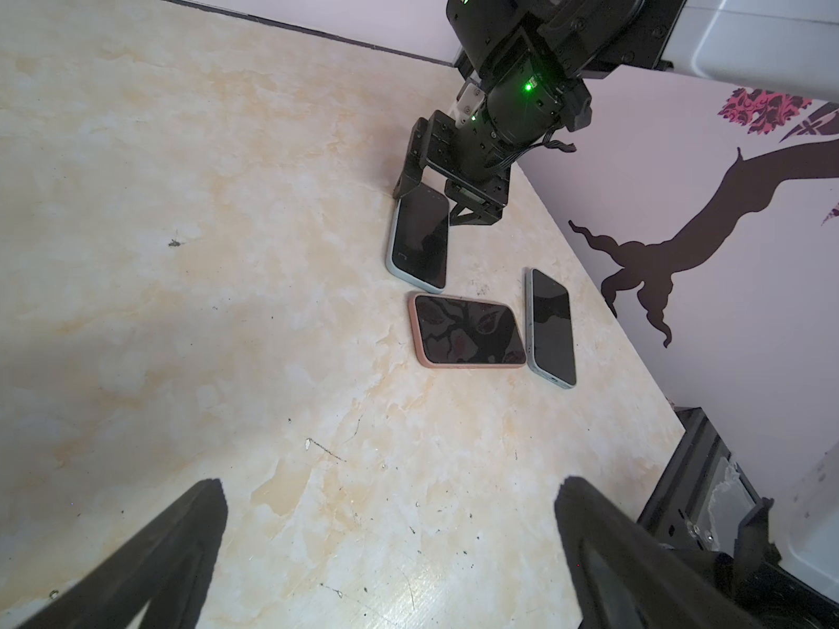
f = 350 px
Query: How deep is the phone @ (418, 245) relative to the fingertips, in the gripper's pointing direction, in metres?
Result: ~0.321 m
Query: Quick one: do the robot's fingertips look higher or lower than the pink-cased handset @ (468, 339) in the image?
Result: lower
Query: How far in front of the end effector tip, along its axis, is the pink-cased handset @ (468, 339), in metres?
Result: ~0.256 m
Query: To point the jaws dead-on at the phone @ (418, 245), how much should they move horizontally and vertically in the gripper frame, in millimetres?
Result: right: 38 mm, down: 40 mm
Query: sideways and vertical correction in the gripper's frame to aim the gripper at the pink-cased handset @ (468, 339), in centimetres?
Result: right: 8.9 cm, down: 11.7 cm
